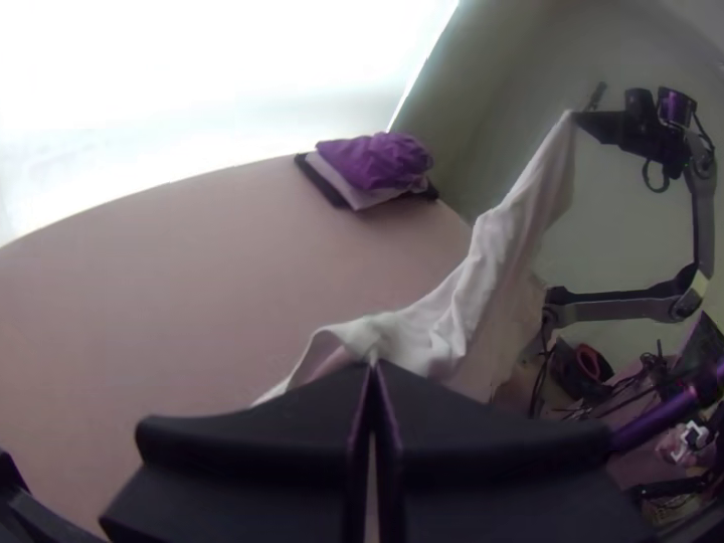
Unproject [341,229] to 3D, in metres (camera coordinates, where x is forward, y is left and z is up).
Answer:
(0.674, 0.040, 0.081)

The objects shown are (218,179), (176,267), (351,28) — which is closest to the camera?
(176,267)

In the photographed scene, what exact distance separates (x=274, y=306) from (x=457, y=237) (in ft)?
1.703

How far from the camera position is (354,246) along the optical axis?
651 mm

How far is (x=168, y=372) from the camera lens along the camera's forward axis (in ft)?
1.163

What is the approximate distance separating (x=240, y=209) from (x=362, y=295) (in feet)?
0.885

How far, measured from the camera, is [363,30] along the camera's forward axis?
791 mm

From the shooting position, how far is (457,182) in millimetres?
2034

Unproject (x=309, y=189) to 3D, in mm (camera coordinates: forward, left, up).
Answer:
(728, 114, 177)

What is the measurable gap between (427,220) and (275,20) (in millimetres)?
600

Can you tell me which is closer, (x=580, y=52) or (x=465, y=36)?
(x=465, y=36)

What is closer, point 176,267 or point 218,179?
point 176,267

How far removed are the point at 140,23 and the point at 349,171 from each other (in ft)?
1.717

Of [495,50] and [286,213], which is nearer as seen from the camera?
[286,213]

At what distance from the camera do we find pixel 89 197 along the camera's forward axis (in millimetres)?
540

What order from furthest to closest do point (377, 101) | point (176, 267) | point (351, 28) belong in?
point (377, 101)
point (351, 28)
point (176, 267)

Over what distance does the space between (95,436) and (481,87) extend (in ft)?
6.297

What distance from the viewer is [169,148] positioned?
2.096 feet

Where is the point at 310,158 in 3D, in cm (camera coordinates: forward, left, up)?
(73.7, 11.5, 25.1)

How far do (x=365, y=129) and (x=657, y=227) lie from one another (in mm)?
1535

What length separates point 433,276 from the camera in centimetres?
68.8

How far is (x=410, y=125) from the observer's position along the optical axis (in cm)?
135.1

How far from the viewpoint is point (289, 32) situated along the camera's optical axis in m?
0.647
